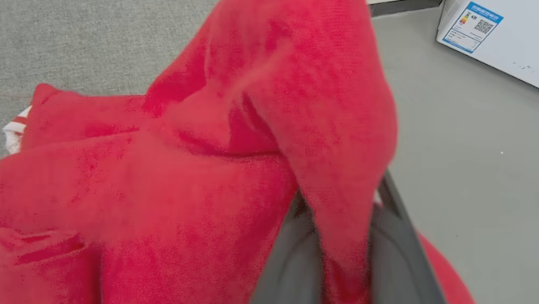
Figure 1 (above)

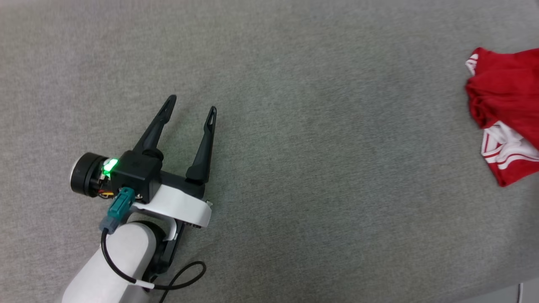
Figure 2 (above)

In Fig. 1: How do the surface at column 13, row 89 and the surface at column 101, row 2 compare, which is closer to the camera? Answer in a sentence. Between the surface at column 13, row 89 and the surface at column 101, row 2, the one more in the foreground is the surface at column 13, row 89.
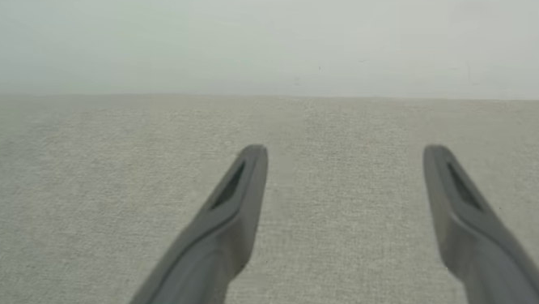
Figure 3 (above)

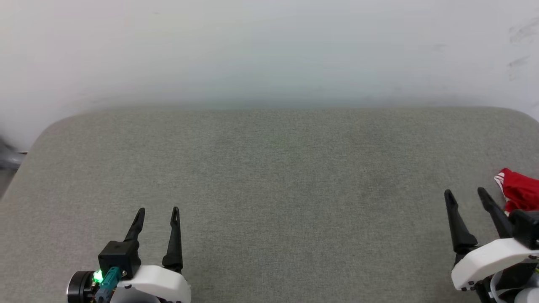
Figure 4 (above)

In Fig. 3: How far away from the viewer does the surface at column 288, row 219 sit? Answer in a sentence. The surface at column 288, row 219 sits 302 mm from the camera.
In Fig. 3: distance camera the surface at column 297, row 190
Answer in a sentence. The surface at column 297, row 190 sits 328 mm from the camera.
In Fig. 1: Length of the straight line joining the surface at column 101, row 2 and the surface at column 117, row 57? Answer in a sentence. The distance of the surface at column 101, row 2 from the surface at column 117, row 57 is about 49 mm.
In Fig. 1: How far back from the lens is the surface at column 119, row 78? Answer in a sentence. The distance from the camera to the surface at column 119, row 78 is 242 mm.
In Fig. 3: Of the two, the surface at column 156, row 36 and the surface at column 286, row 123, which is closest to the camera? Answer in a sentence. Looking at the surface at column 156, row 36 and the surface at column 286, row 123, what sits nearer the lens is the surface at column 286, row 123.
